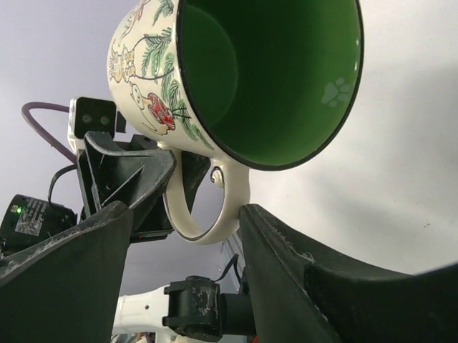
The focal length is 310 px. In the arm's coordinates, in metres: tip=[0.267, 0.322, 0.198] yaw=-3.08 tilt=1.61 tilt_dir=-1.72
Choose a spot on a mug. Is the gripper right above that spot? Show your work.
Mug: at (235, 71)
Where the gripper would land: (228, 213)
Gap right in the picture ≈ 0.032 m
Gap up in the picture ≈ 0.111 m
Picture right, in the arm's axes = (cos(yaw), sin(yaw)) = (cos(-3.08), sin(-3.08)) = (-0.998, -0.062)
Picture up, in the arm's axes = (-sin(yaw), cos(yaw)) = (0.062, -0.998)
Move = gap right · picture right + gap up · picture up = 0.032 · (-0.998, -0.062) + 0.111 · (0.062, -0.998) = (-0.025, -0.113) m
New position = tip + move = (0.267, 0.322) + (-0.025, -0.113) = (0.242, 0.209) m
Length of the move = √((-0.025)² + (-0.113)²) = 0.116 m
Lined up (within 0.02 m)? 0.116 ≥ 0.02, so no
